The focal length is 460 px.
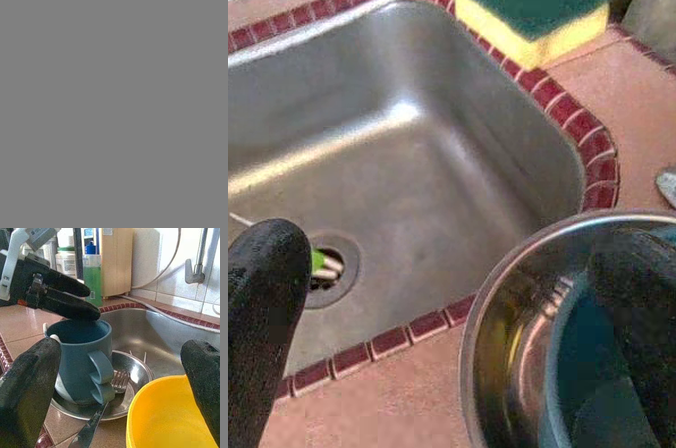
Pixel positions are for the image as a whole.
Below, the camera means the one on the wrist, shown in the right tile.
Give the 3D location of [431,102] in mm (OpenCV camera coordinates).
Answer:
(-22, -125, 469)

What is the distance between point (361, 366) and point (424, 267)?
21.4 cm

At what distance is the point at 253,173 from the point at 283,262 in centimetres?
42.9

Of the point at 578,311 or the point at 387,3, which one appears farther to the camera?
the point at 387,3

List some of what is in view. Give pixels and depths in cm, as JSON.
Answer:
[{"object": "brushed steel sink", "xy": [391, 161], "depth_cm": 48.3}]

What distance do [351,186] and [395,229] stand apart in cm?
7.4

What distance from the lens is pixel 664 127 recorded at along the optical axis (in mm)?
267

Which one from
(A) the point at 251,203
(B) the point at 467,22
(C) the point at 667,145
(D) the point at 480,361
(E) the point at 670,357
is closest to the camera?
(E) the point at 670,357

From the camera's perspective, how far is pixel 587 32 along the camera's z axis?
0.313 meters

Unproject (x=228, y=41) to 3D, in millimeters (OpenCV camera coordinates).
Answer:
(-197, -162, 386)

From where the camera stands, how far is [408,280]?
409mm

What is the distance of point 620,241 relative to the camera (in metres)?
0.096

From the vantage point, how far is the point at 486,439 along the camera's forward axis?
161mm

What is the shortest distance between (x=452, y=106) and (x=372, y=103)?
90 mm

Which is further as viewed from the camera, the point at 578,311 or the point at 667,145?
the point at 667,145

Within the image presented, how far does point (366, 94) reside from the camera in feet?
1.527

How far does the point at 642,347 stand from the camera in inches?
3.33

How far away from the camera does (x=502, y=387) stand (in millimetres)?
180
